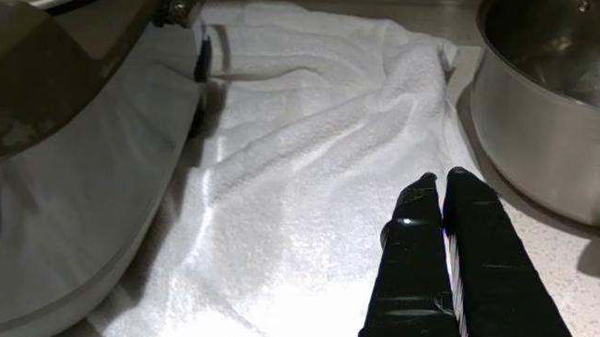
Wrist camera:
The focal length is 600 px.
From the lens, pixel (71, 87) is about 28.6 centimetres away.
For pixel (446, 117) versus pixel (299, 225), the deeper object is pixel (446, 117).
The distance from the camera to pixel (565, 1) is 50.3 centimetres.
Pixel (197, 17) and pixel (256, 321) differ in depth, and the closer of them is pixel (256, 321).
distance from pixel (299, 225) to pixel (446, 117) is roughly 17.2 centimetres
